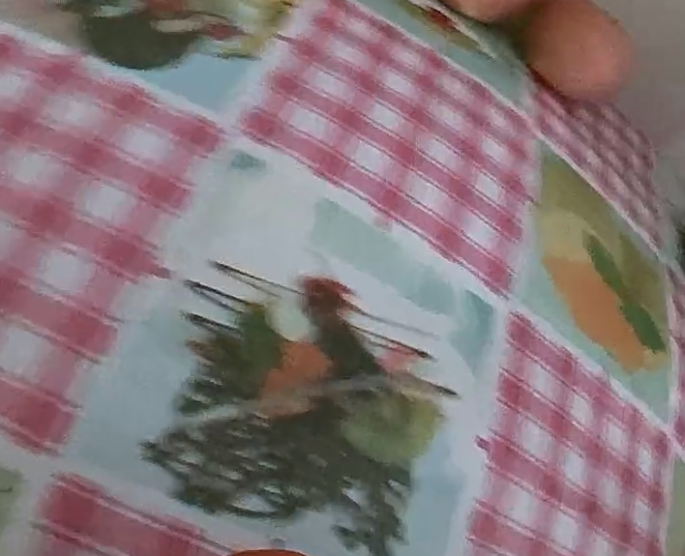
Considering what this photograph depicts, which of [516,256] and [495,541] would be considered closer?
[495,541]

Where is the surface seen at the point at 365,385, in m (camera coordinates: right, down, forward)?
(0.007, 0.033, 0.182)

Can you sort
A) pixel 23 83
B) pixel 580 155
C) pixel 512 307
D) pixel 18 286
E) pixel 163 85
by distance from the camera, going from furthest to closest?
1. pixel 580 155
2. pixel 512 307
3. pixel 163 85
4. pixel 23 83
5. pixel 18 286

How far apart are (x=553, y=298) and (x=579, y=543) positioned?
103mm

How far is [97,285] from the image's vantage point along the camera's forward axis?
0.154 m

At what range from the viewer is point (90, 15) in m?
0.197

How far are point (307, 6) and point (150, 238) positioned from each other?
15.3cm

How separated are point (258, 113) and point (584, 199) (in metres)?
0.184

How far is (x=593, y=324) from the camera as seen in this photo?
0.259 meters

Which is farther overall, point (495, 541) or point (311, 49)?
point (311, 49)

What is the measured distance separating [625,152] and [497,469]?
0.906 ft

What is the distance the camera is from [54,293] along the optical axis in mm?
147

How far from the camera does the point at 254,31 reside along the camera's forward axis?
23.2 cm

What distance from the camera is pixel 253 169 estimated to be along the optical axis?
0.650 ft

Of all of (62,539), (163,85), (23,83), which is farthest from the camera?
(163,85)

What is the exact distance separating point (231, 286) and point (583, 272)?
178mm

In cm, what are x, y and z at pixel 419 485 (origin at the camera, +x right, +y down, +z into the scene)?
(2.5, 6.3, 17.6)

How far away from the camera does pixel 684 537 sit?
0.801 feet

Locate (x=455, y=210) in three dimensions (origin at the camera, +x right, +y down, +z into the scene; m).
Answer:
(0.046, -0.029, 0.239)

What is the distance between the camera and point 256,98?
0.702 ft

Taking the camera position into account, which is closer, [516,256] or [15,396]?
[15,396]

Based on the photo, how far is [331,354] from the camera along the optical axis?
0.594 ft

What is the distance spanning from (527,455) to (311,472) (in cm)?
9.0
